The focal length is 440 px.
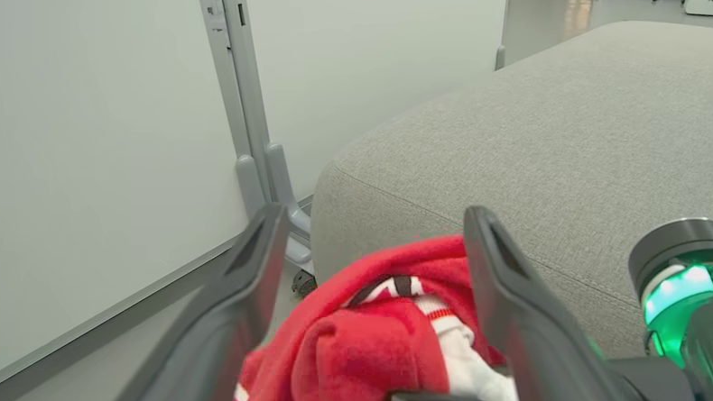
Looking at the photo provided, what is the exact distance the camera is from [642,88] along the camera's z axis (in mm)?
646

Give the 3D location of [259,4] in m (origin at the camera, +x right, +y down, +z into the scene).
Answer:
(-0.167, -0.340, 0.756)

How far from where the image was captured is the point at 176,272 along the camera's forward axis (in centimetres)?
81.5

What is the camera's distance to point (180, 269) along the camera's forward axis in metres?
0.82

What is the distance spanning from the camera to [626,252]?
381 millimetres

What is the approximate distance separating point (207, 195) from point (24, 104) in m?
0.31

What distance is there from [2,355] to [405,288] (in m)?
0.76

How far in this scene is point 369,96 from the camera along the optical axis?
1.04 m

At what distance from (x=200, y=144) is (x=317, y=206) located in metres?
0.28

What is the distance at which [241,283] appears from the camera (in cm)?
8.2

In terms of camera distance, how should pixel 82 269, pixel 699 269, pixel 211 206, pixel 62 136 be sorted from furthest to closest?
pixel 211 206 > pixel 82 269 > pixel 62 136 > pixel 699 269

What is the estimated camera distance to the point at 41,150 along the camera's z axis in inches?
23.28

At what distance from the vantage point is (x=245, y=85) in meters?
0.79

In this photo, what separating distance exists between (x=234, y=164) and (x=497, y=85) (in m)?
0.49

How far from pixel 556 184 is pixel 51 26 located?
641mm

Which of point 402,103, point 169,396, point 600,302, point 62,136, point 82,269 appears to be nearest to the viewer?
point 169,396

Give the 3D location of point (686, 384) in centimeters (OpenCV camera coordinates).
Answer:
(9.0, 5.0, 11.6)

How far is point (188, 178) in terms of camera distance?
76.9 centimetres

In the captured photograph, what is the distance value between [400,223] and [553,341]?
0.43 meters

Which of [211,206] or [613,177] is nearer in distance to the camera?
[613,177]

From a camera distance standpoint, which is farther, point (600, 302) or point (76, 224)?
point (76, 224)

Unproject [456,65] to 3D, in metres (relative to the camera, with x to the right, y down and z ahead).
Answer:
(0.289, -0.393, 1.269)
